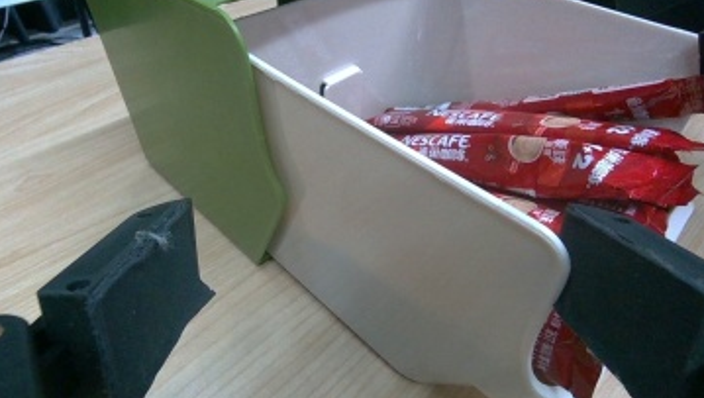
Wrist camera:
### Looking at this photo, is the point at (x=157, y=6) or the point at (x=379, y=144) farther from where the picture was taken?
point at (x=157, y=6)

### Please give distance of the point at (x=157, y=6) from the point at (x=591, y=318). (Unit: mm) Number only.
164

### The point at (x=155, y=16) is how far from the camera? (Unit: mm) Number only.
159

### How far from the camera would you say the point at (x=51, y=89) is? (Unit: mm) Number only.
340

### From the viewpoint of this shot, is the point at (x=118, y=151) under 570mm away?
yes

